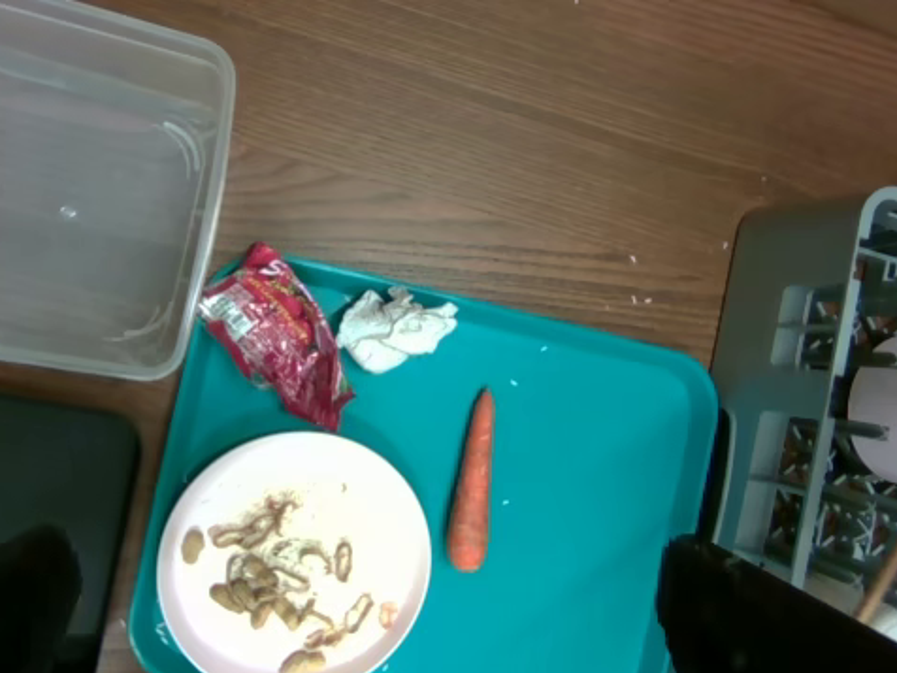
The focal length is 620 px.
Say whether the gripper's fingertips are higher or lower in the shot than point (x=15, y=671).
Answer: Higher
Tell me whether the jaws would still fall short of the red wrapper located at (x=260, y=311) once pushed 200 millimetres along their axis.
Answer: Yes
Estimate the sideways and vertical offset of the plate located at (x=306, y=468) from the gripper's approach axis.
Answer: 4.4 centimetres to the left, 19.5 centimetres down
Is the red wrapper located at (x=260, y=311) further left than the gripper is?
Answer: Yes
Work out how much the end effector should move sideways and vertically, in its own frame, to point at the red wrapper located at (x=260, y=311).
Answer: 7.2 centimetres to the left, 8.9 centimetres down
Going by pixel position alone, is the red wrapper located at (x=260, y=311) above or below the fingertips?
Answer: Above
